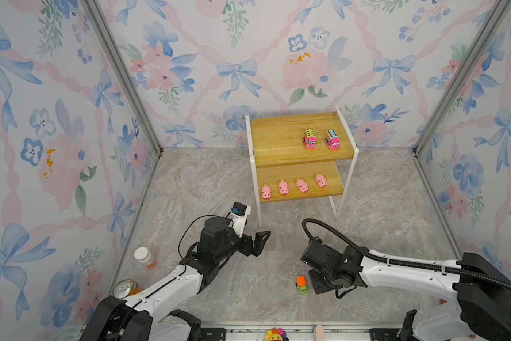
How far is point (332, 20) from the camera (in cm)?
84.9
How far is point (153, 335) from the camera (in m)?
0.54
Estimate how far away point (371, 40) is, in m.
0.89
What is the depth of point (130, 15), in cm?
83.3
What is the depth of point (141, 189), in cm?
115.1
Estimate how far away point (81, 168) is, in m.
0.76
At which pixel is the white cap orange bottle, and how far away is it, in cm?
(142, 254), 83.8 cm
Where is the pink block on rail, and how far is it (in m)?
(320, 337), 0.749 m
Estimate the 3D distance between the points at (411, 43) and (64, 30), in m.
1.02
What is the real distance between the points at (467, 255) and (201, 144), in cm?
106.4
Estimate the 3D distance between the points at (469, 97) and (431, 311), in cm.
75.5
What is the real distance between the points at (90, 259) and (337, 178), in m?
0.81
